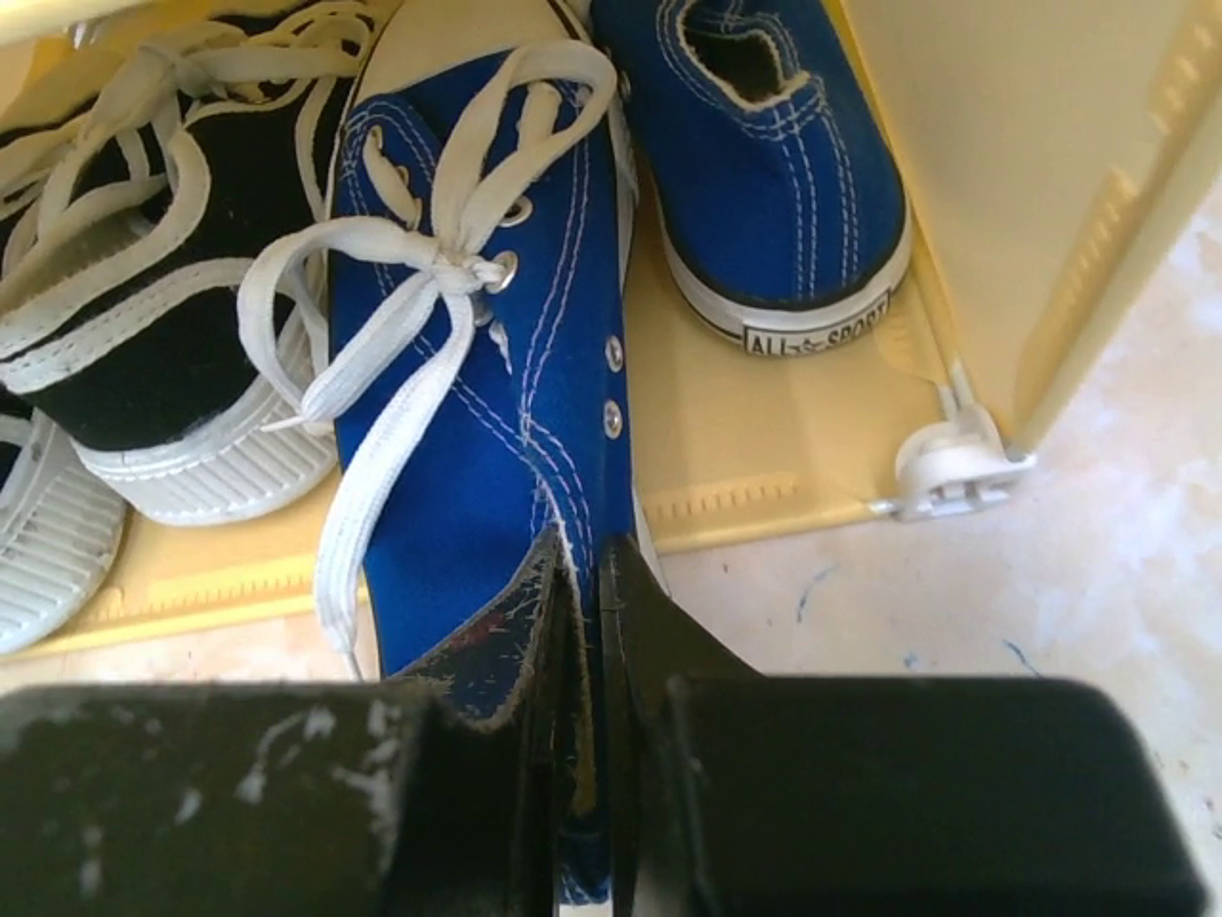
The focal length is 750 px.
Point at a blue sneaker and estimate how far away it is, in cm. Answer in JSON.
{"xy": [787, 220], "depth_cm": 16.9}
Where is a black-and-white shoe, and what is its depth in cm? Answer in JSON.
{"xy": [121, 344], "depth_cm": 17.8}
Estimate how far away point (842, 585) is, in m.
0.188
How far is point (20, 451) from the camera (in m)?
0.210
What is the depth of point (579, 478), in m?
0.143
